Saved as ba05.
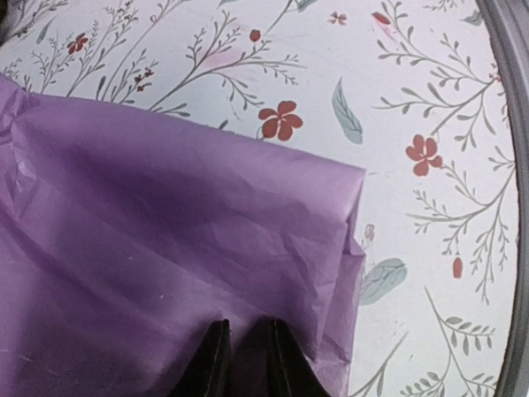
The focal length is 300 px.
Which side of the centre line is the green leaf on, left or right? right
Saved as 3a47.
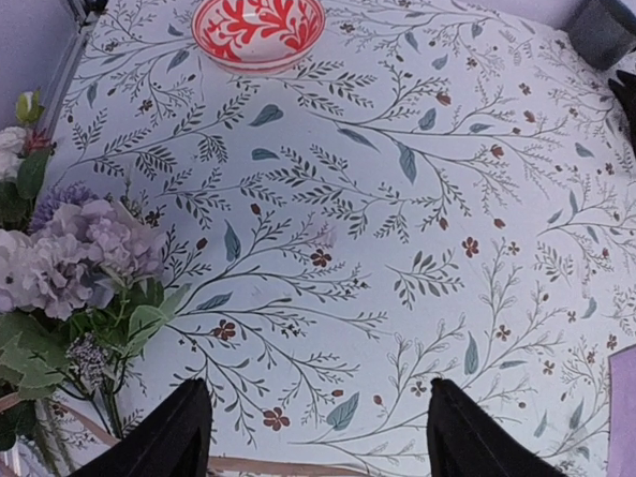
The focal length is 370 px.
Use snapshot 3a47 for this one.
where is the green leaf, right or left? left
